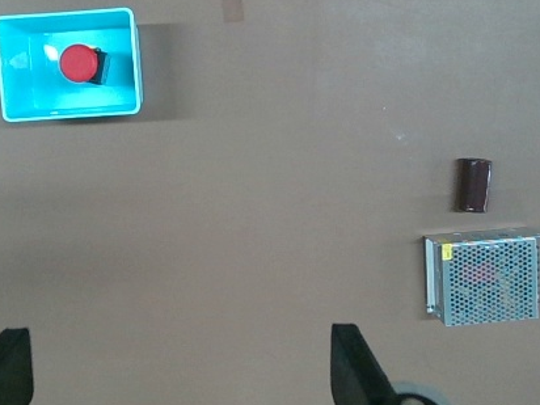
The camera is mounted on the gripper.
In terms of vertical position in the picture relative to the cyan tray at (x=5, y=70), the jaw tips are further down.
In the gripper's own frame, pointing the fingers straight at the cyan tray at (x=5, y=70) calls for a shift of 0.21m to the left and 0.11m up.
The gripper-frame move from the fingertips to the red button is 0.13m to the left, 0.12m up and 0.36m forward.
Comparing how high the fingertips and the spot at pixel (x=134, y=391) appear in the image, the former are higher.
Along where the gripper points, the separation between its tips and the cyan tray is 0.37m.
